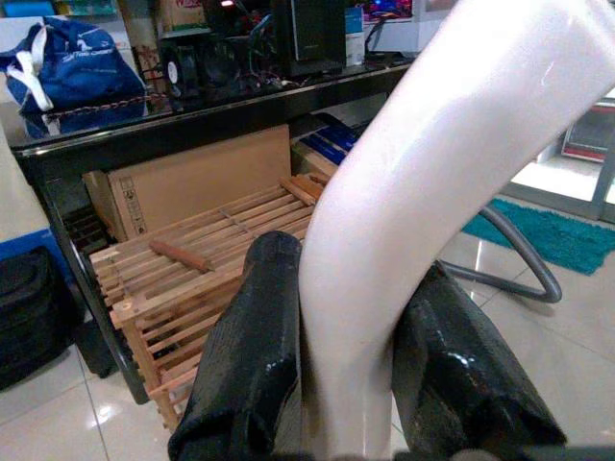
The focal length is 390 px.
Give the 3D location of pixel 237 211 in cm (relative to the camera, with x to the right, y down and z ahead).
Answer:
(-15.7, -3.4, 88.0)

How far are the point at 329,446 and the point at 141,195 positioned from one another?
2.727 feet

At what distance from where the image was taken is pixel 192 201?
2.912 feet

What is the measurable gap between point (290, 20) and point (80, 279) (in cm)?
71.1

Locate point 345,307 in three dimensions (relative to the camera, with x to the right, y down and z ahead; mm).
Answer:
(6, 14, 66)

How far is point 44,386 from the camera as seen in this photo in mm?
1020

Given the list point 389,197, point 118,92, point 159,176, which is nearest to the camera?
point 389,197

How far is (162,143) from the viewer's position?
0.802 m

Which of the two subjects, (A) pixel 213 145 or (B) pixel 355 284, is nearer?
(B) pixel 355 284

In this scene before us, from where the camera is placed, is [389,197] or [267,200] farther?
[267,200]

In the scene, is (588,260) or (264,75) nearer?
(264,75)

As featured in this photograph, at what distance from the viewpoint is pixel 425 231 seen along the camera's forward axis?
0.061m

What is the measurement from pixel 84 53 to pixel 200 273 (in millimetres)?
646

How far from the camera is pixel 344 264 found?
0.064m

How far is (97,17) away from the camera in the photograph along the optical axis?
116.8 centimetres

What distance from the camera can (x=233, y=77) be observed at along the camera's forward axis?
1003 mm

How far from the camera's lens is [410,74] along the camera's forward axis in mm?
63

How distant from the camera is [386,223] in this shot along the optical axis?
6.0cm

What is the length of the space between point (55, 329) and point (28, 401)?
0.591 feet

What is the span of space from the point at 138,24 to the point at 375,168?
1447 mm

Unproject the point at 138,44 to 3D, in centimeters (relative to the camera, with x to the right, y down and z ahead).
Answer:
(-54.4, -58.9, 125.5)

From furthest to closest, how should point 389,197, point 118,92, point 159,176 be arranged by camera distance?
point 118,92 → point 159,176 → point 389,197
